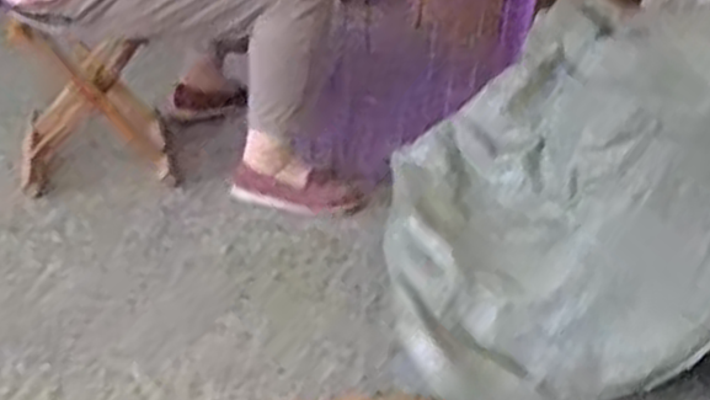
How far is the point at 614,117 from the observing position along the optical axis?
1314 millimetres

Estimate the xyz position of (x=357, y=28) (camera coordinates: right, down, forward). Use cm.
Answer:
(0.5, -32.2, 186.1)

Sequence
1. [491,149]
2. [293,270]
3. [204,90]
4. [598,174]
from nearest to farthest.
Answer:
1. [598,174]
2. [491,149]
3. [293,270]
4. [204,90]

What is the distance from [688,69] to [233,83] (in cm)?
122.1

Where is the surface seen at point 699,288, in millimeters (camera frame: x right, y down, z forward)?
(445, 115, 1246)

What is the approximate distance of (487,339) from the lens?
1.357 meters

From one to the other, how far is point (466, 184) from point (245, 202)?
1.761 ft

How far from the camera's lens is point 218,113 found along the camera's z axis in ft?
7.148

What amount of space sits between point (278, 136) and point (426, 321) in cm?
61.2

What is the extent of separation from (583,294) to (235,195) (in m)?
0.763

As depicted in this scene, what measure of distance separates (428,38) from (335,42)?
6.97 inches

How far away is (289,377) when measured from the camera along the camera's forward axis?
4.712 ft

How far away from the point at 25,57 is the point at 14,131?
18.4cm

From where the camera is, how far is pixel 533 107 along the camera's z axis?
143.9cm

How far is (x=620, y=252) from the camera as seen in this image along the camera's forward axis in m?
1.297

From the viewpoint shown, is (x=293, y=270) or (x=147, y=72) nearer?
(x=293, y=270)

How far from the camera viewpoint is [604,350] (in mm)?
1288

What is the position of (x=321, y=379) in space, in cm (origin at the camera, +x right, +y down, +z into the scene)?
(-4.8, 26.1, 143.2)

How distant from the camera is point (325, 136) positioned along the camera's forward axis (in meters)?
1.871

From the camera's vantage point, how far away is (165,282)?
5.384ft

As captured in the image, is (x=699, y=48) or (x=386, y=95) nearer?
(x=699, y=48)

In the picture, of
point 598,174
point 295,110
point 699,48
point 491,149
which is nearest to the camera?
point 699,48
